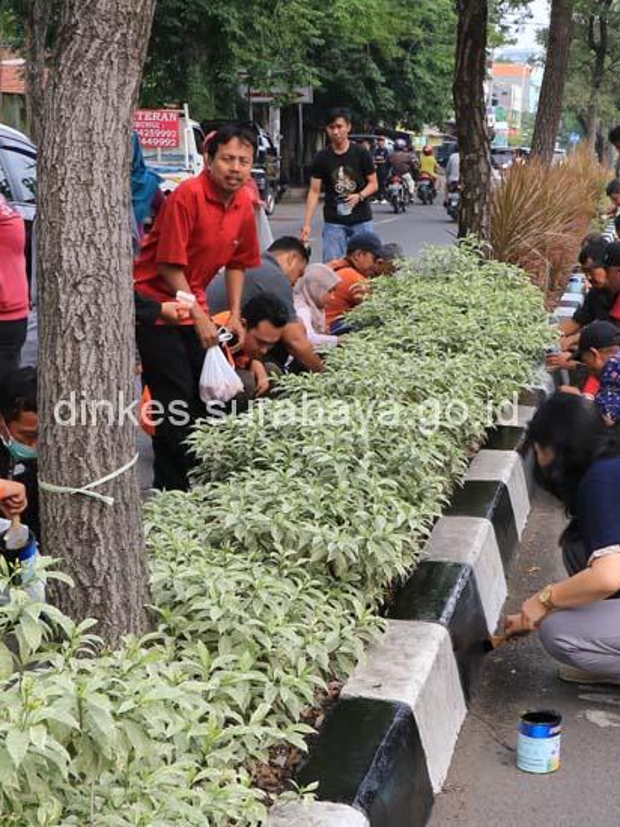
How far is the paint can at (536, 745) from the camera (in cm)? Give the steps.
Endpoints: (539, 709), (538, 774)
Actual size ~ 18.1 cm
Size in pixels = sqrt((539 - 538)**2 + (774 - 709)**2) = 65 px
Focal length ~ 1450 px
Distance = focal length * actual size / size in pixels = 1450 * 18.1 / 65 = 403.8 cm
